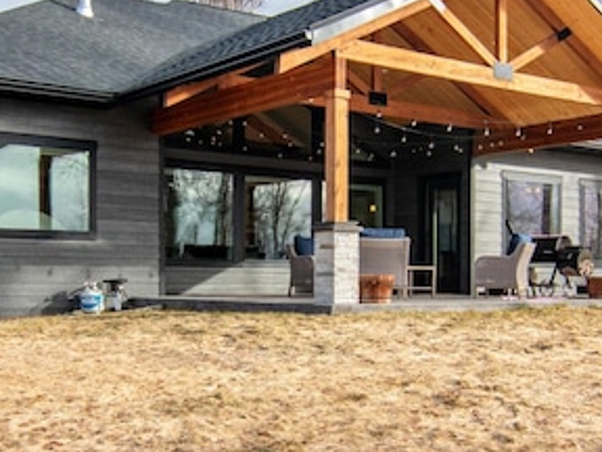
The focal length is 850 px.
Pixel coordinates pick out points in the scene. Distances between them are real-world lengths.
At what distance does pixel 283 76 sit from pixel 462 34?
2006 mm

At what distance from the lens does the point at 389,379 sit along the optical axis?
17.2ft

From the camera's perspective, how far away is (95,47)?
1147 cm

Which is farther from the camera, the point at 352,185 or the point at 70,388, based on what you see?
the point at 352,185

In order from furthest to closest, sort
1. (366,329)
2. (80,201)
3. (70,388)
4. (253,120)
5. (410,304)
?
(253,120) > (80,201) > (410,304) > (366,329) > (70,388)

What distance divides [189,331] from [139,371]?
5.62 feet

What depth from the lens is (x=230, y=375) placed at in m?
5.37

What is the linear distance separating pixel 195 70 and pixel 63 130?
217 cm

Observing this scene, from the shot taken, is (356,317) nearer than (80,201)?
Yes

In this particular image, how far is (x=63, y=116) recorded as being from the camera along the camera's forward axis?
32.8 feet

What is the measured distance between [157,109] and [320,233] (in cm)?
353

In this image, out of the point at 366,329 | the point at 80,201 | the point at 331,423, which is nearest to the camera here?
the point at 331,423

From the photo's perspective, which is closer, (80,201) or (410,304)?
(410,304)

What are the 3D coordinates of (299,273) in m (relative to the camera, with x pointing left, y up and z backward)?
(0.01, -0.58, -10.49)

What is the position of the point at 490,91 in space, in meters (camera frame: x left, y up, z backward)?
(-2.64, 1.88, -11.99)

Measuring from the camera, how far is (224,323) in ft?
25.0

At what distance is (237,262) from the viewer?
38.9ft

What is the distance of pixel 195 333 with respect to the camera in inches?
279

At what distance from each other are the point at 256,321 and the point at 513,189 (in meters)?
7.59

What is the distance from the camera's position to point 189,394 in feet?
15.8

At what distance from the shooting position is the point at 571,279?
14.0m

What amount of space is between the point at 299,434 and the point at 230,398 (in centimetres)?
78

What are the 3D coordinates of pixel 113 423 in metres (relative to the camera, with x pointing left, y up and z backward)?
(0.93, -0.99, -4.20)
